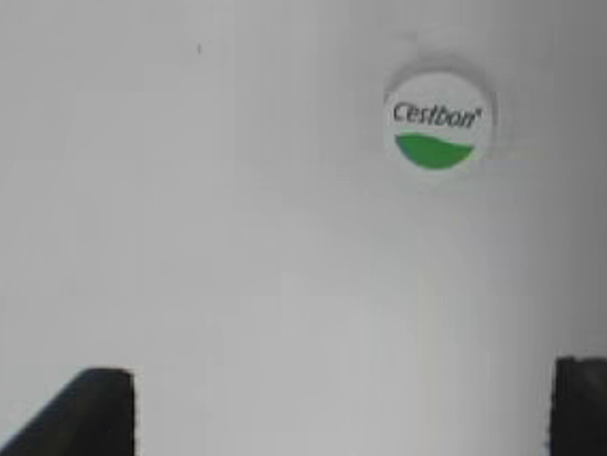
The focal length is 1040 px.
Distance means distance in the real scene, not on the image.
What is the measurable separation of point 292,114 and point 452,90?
1.68 inches

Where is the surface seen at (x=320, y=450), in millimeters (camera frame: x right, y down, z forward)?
(5, 60, 284)

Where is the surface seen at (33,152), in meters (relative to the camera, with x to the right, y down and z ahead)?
(-0.073, -0.021, 0.289)

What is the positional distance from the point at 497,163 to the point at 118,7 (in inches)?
4.29

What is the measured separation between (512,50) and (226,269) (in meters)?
0.095

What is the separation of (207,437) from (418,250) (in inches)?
3.06

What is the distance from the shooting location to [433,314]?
0.907ft

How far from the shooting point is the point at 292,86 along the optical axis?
0.908ft

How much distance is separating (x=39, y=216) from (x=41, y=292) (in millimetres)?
21

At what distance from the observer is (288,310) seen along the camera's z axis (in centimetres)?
28.2

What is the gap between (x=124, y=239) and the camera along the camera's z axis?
0.287m

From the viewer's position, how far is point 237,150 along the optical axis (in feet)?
0.920

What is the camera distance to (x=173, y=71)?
0.281 meters

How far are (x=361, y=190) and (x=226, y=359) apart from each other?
0.193 ft

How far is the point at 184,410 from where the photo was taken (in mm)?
289

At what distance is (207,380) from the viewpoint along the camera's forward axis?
28.7 cm

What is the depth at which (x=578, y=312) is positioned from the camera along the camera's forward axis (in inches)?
10.66

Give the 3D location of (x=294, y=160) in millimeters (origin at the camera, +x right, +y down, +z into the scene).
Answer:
(-2, -18, 278)
